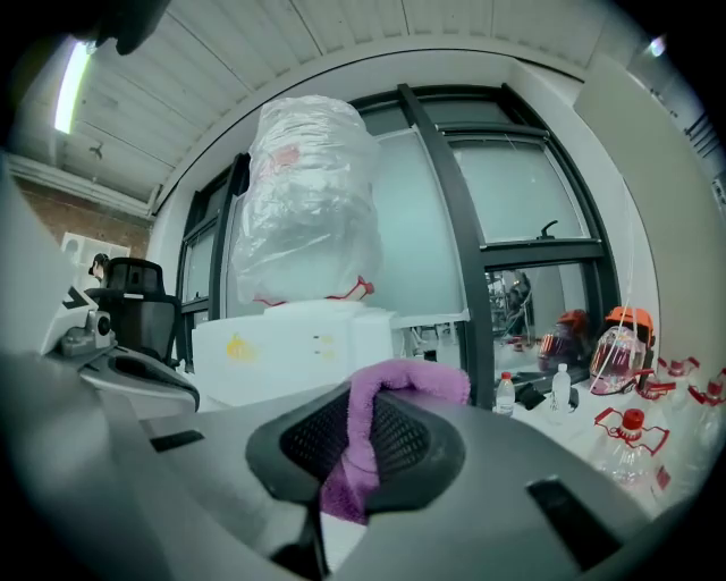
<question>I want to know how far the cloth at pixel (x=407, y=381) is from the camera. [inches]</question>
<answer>3.6 inches</answer>
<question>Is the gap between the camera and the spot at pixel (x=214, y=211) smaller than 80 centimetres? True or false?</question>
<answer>False</answer>
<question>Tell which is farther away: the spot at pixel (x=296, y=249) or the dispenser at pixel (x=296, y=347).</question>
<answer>The spot at pixel (x=296, y=249)</answer>
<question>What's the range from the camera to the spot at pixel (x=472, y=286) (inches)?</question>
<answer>24.9 inches</answer>
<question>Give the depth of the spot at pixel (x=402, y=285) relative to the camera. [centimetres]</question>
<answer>78.8 centimetres</answer>
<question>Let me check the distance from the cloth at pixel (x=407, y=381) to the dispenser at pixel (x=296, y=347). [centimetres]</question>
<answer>9.4 centimetres</answer>
